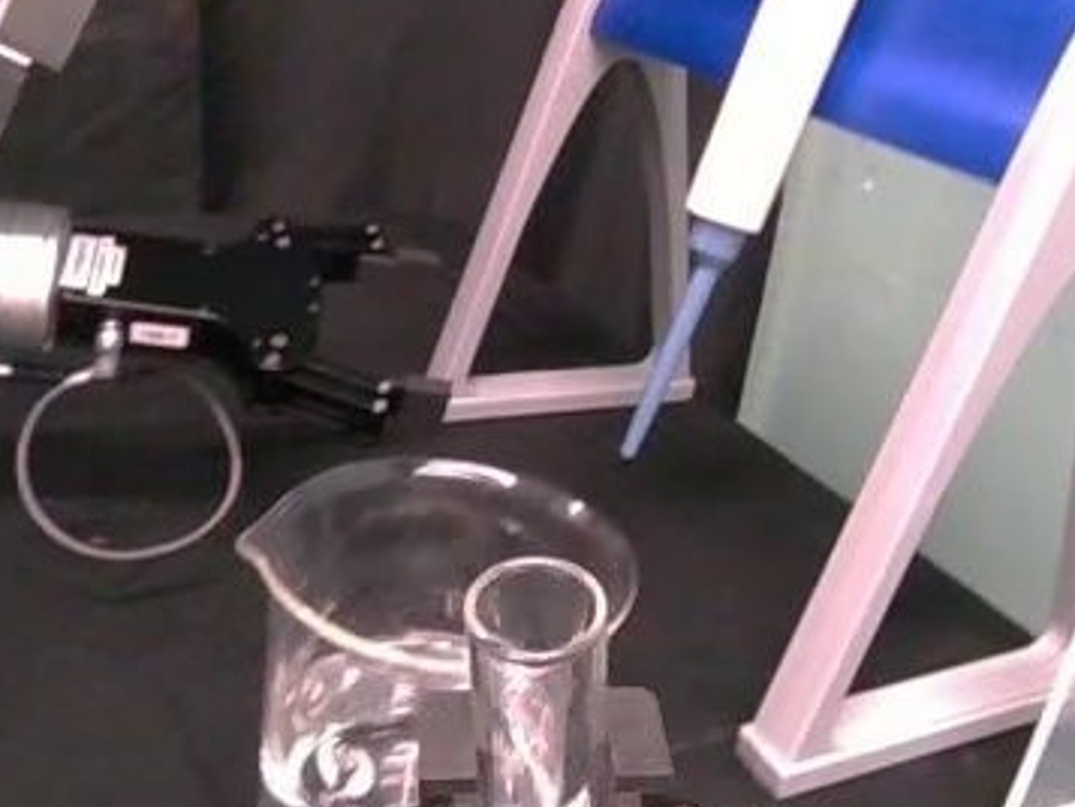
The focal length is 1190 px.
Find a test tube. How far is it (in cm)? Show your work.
Pixel: (534, 609)
Edges: (480, 763), (606, 763)
Span in the image = 606 - 480 = 126 px
Actual span: about 1.5 cm
Distance from the camera = focal length * actual span / span in the image = 1190 * 1.5 / 126 = 14.2 cm
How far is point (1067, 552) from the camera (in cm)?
44.5
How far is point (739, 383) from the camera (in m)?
1.07
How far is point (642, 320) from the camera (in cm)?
103.7
